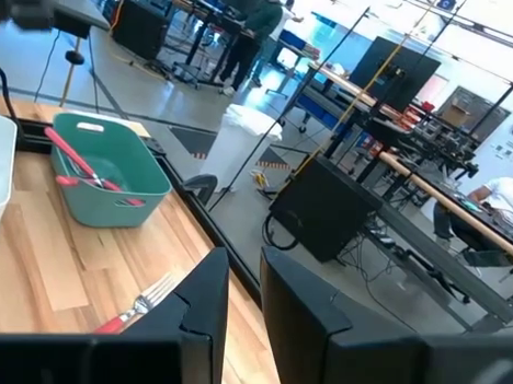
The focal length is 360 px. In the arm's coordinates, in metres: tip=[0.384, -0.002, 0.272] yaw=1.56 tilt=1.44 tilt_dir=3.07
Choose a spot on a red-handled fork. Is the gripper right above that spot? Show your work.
Red-handled fork: pixel (146, 297)
Spot straight below the gripper: below the image
Gap right in the image ≈ 0.028 m
Gap up in the image ≈ 0.251 m
Image right, in the arm's axes = (cos(yaw), sin(yaw)) = (cos(1.56), sin(1.56)) = (0.011, 1.000)
Image up, in the arm's axes = (-sin(yaw), cos(yaw)) = (-1.000, 0.011)
Move = gap right × image right + gap up × image up = 0.028 × (0.011, 1.000) + 0.251 × (-1.000, 0.011) = (-0.251, 0.031) m
New position = tip + move = (0.384, -0.002) + (-0.251, 0.031) = (0.133, 0.029) m
Distance to move = √((-0.251)² + 0.031²) = 0.253 m
Lined up (within 0.02 m)? 0.253 ≥ 0.02, so no
